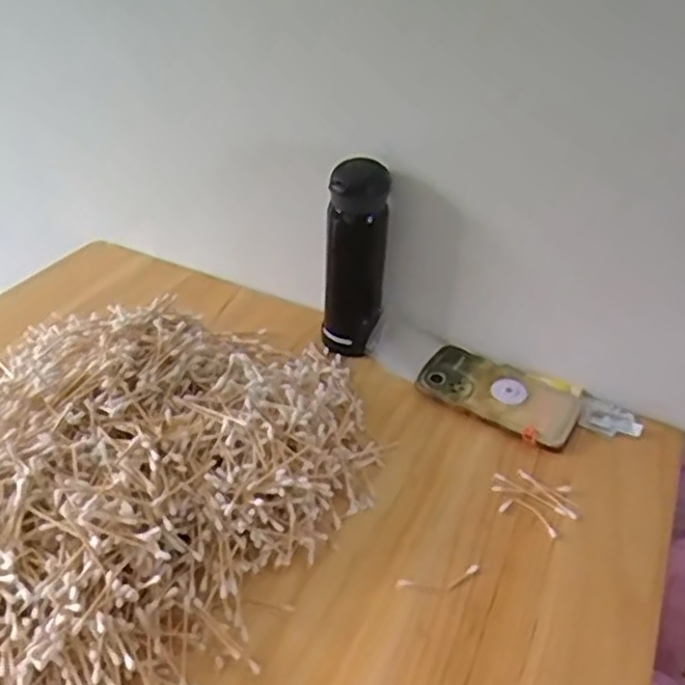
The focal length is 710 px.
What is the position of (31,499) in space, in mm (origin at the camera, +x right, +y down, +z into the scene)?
(-232, 117, 529)

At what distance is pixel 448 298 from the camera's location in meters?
0.809

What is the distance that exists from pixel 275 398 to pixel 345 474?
0.312 feet

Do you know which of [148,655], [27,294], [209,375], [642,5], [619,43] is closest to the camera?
[642,5]

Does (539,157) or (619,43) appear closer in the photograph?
(619,43)

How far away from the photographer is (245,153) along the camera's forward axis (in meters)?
0.875

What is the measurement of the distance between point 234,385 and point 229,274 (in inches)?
16.84

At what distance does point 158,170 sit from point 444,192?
45.2cm

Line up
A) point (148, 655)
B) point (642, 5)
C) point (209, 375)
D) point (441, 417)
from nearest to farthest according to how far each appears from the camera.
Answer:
point (642, 5), point (148, 655), point (209, 375), point (441, 417)

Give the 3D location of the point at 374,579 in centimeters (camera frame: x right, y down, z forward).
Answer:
(2.6, 19.2, 57.4)

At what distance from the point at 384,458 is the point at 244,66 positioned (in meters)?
0.456

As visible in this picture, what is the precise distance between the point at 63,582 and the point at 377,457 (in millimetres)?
309

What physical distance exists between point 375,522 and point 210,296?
1.407ft

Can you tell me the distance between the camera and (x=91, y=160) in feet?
3.322

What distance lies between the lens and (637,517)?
2.167ft

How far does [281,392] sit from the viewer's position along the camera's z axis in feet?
2.176

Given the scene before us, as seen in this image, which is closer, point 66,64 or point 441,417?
point 441,417

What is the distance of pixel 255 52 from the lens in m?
0.770

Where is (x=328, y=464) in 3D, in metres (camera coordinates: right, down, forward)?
(-0.012, 0.107, 0.625)

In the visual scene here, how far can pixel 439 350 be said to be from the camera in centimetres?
81.2

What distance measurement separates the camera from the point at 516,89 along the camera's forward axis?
482mm

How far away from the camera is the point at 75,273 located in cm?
92.7

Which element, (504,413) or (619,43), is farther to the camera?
(504,413)
